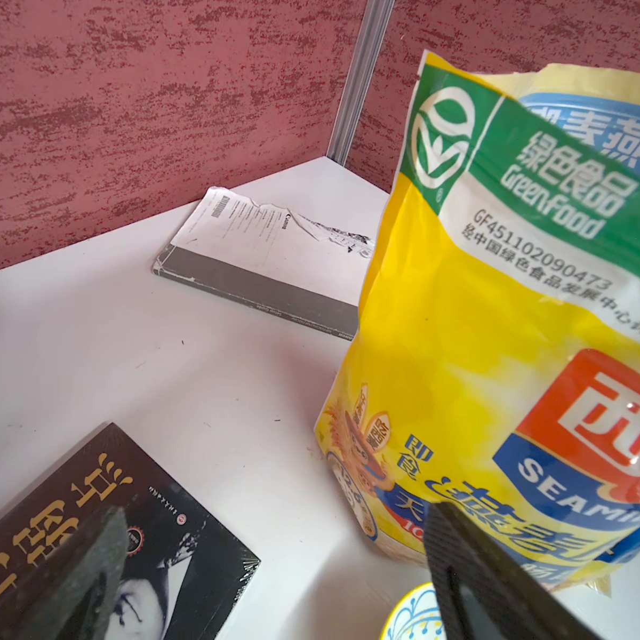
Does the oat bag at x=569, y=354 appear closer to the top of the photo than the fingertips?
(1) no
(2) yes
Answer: 2
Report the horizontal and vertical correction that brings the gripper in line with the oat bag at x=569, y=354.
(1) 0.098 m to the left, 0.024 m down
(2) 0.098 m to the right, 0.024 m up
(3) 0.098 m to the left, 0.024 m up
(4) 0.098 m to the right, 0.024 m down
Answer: 2
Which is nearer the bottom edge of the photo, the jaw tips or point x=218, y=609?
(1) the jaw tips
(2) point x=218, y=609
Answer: 2
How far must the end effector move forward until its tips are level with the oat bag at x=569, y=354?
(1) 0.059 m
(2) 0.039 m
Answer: 2
